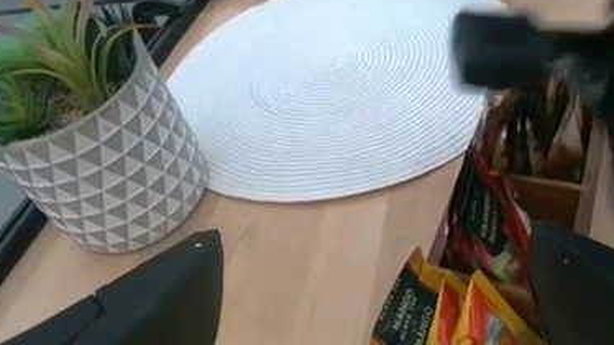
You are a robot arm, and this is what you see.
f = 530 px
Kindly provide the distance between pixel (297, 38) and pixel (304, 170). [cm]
21.4
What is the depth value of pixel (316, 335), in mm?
336
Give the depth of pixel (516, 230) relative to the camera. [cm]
27.9
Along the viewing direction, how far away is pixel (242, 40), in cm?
62.1
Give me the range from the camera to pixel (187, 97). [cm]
56.1
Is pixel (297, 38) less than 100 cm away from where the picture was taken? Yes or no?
Yes.
